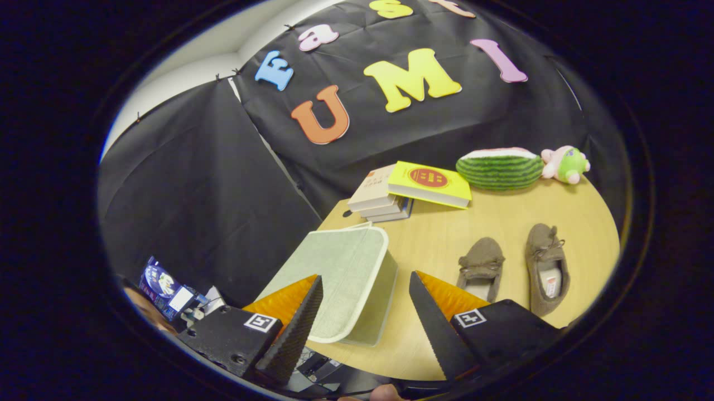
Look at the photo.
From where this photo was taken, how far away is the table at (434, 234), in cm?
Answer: 48.0 centimeters
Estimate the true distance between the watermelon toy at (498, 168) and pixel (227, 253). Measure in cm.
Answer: 132.6 centimeters
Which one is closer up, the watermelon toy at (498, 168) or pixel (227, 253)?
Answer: The watermelon toy at (498, 168)
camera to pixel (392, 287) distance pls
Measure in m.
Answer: 0.374 meters
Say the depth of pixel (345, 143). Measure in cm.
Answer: 83.0 centimeters
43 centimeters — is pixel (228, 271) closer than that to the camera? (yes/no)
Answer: No
